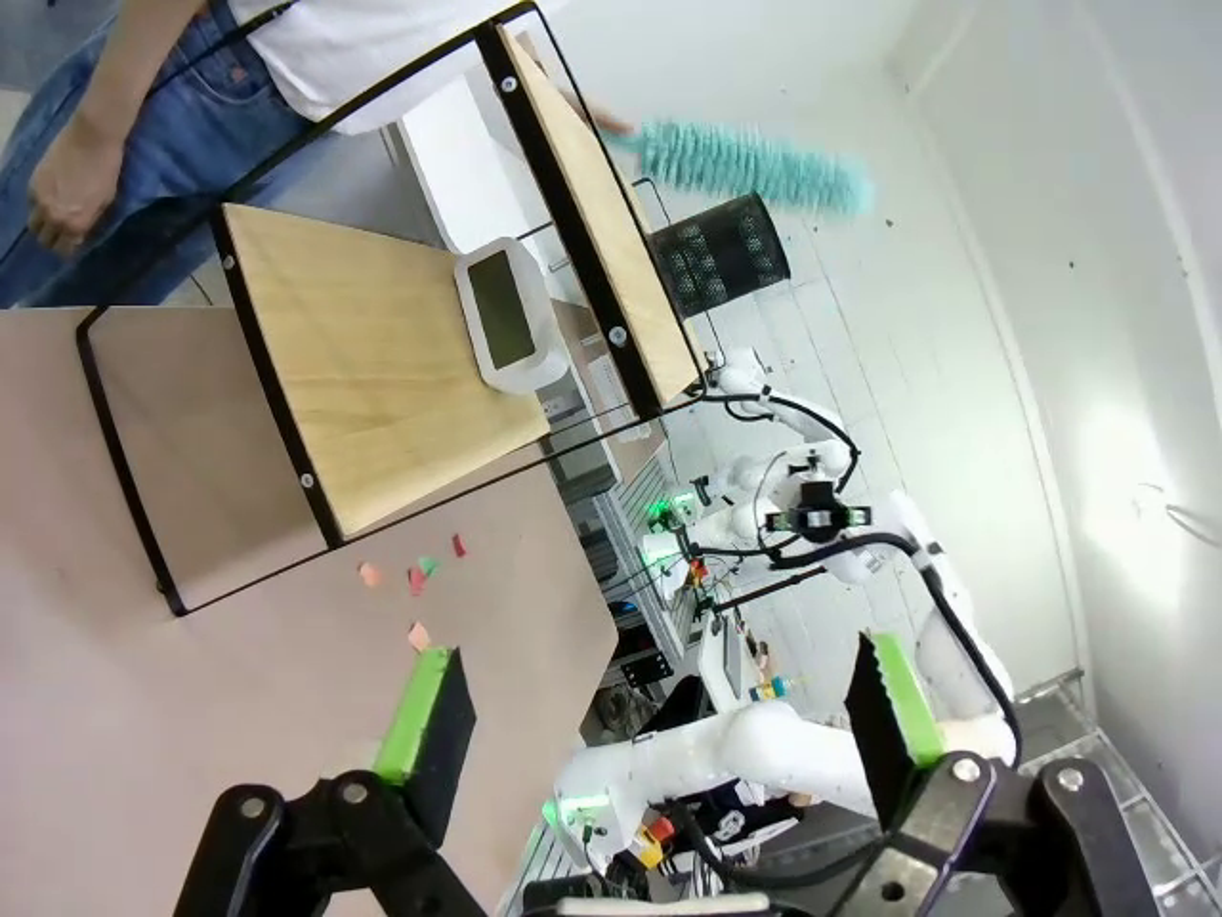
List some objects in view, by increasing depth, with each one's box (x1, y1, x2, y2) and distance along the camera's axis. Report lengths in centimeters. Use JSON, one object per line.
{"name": "white digital clock", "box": [454, 239, 569, 394], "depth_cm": 58.6}
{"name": "small orange paper scrap", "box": [357, 562, 382, 588], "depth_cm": 60.1}

